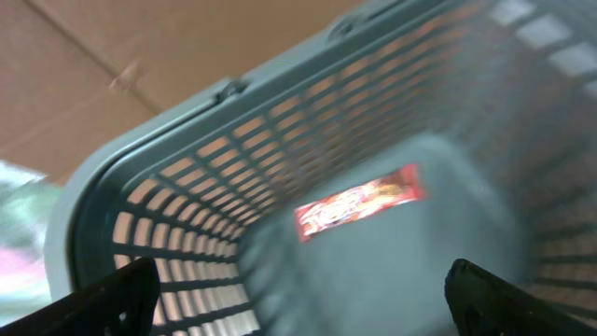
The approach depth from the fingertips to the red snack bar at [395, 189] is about 294 millimetres.
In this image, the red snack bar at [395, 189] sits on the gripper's right.
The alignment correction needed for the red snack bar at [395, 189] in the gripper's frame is 131 millimetres to the right and 139 millimetres down.
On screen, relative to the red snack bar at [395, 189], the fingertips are lower.
